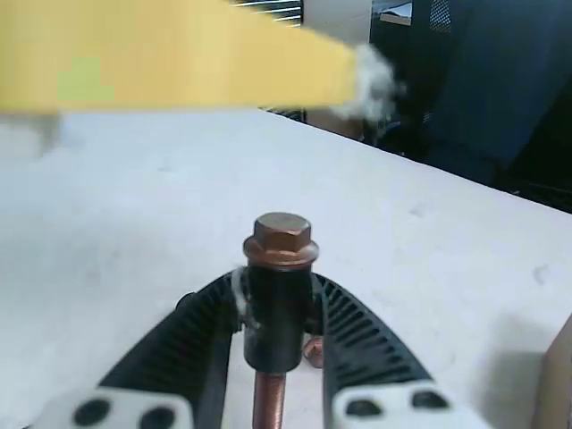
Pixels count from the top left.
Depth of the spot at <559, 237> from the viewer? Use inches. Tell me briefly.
13.7 in or so.
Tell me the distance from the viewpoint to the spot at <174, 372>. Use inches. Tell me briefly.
The depth is 3.4 in.
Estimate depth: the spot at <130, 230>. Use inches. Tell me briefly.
The spot at <130, 230> sits about 12.5 in away.
